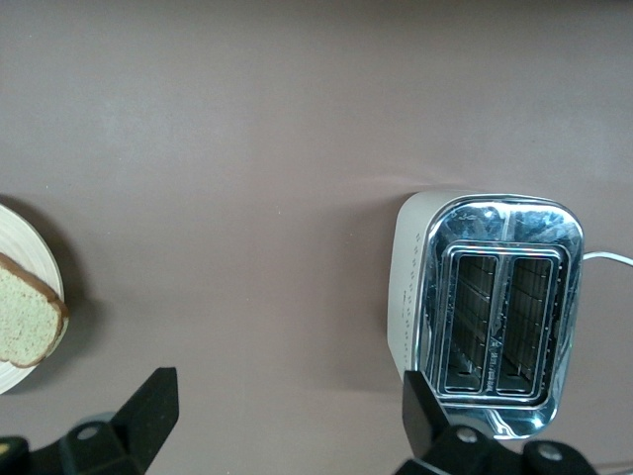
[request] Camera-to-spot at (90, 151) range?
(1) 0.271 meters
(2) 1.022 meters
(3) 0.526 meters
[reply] (3)
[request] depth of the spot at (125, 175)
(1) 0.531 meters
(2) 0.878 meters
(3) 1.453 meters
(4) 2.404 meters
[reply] (1)
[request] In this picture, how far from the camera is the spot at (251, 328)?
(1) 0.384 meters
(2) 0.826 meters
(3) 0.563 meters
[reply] (3)
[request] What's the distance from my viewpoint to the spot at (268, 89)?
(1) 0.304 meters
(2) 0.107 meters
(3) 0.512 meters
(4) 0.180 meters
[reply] (3)
